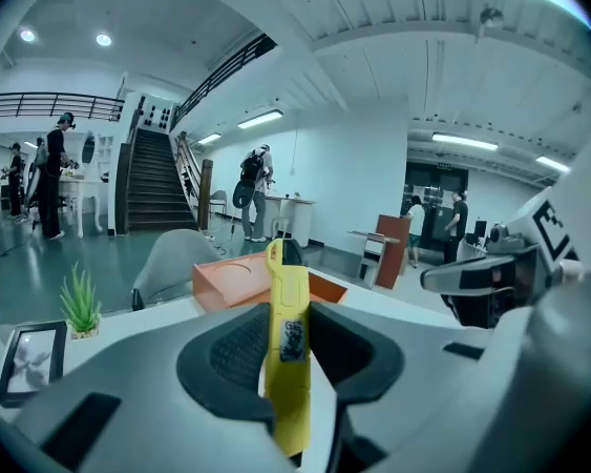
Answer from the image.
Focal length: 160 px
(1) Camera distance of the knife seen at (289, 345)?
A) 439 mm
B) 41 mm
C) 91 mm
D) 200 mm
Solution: C
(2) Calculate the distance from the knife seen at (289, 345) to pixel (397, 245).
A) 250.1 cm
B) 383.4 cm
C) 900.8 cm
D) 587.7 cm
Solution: A
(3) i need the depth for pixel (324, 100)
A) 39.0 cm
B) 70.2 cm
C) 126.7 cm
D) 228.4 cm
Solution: D
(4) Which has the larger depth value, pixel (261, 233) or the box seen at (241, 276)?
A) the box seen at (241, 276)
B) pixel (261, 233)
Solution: B
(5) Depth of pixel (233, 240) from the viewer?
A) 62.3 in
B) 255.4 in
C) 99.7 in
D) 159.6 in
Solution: C
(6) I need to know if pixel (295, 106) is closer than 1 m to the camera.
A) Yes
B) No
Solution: B
